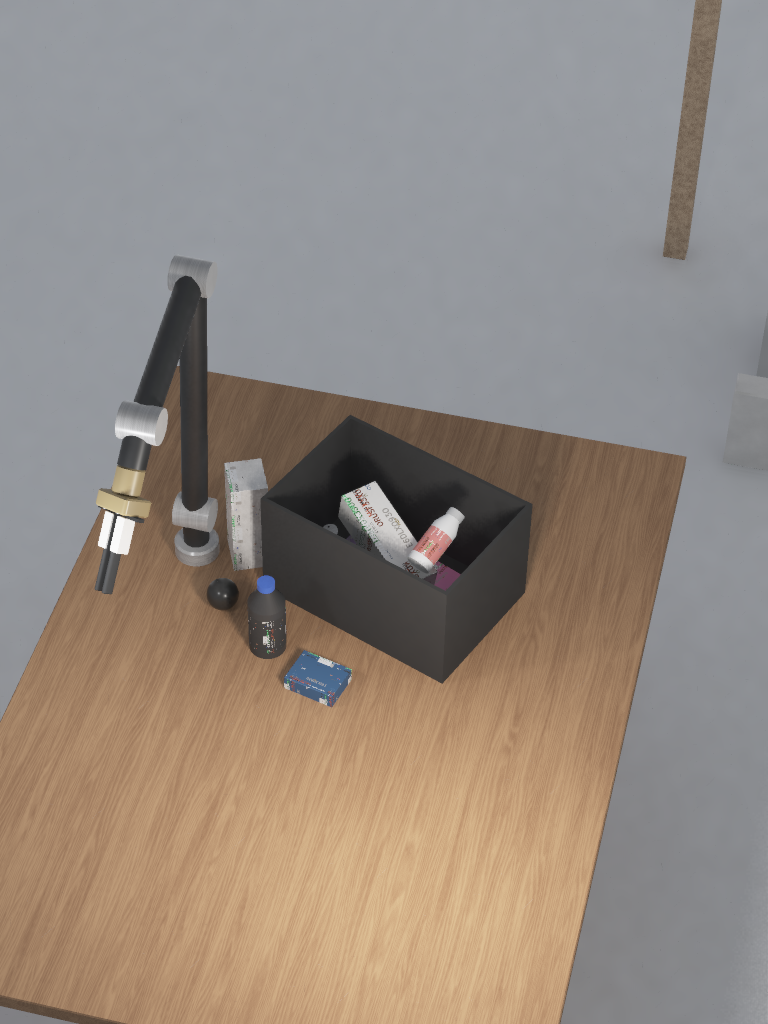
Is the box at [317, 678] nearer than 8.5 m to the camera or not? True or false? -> True.
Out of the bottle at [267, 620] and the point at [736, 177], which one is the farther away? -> point at [736, 177]
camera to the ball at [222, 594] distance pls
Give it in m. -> 3.98
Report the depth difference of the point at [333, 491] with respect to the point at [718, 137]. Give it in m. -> -2.06
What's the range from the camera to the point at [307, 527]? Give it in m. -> 3.87
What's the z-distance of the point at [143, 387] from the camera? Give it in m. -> 3.58
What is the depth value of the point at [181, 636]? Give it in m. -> 3.97
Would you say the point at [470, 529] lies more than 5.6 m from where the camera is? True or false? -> False.
